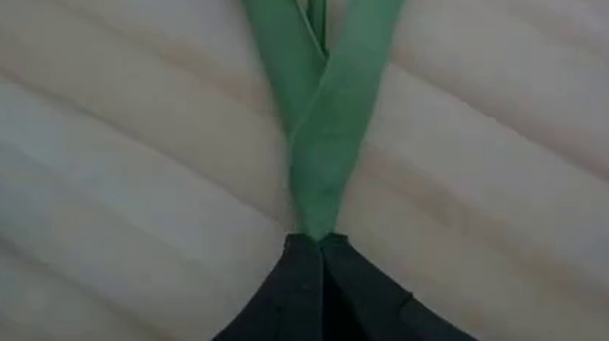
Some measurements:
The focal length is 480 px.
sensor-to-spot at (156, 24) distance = 4.9 inches.
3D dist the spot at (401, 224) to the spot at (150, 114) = 2.6 inches.
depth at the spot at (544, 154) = 4.6 inches.
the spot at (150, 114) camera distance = 4.6 inches.
